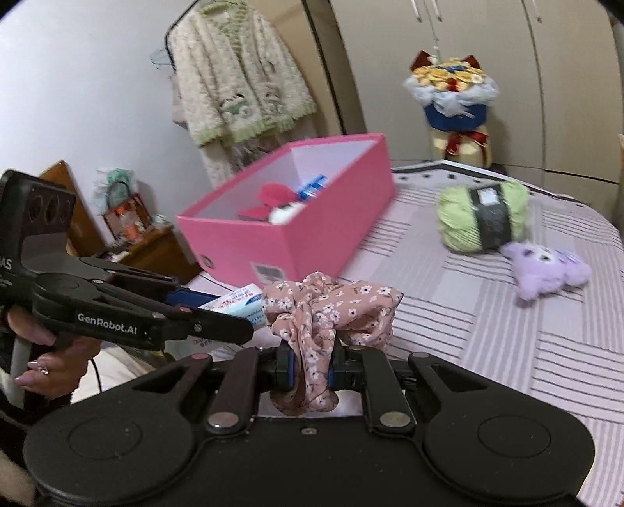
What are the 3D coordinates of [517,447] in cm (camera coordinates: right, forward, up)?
(4.1, 3.8, -3.5)

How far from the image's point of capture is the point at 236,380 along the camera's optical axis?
0.245 ft

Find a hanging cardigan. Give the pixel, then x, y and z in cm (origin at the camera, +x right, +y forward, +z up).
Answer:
[238,85], at (-27.4, 93.7, 71.5)

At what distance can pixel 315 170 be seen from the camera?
53.7cm

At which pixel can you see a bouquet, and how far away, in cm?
(454, 97), 58.2 cm

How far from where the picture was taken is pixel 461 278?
29.2 centimetres

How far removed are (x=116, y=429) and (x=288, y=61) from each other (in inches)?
52.72

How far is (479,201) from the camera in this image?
0.28m

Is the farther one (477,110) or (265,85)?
(265,85)

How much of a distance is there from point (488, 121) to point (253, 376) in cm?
108.2

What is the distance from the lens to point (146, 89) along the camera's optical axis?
1.17 metres

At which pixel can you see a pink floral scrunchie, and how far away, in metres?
(331,308), 0.129 metres

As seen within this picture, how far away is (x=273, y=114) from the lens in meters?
1.08

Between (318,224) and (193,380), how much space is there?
24.3 centimetres

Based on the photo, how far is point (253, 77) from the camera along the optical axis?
38.57 inches

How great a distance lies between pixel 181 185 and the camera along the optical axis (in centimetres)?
152.0

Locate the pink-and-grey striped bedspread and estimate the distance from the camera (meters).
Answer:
(526, 331), 0.211 meters

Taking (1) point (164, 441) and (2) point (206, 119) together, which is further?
(2) point (206, 119)

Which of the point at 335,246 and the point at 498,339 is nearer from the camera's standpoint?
the point at 498,339

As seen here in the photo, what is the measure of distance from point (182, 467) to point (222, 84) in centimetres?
118.7

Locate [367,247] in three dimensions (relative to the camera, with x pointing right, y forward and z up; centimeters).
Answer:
(7.8, 38.2, 3.1)
